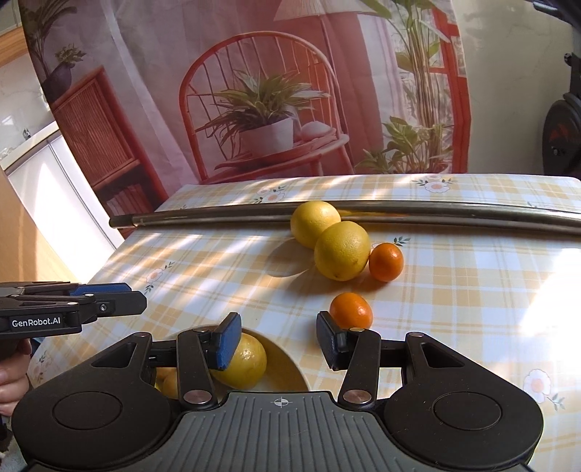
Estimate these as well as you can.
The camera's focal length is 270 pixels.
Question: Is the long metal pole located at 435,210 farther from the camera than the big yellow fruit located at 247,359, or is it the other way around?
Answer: the long metal pole

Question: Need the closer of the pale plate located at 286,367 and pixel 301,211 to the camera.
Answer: the pale plate located at 286,367

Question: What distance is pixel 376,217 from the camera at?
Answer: ~305 mm

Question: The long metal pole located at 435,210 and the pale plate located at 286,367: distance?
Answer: ~230 mm

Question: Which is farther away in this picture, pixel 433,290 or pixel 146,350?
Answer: pixel 433,290

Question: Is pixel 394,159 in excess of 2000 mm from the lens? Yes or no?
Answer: no

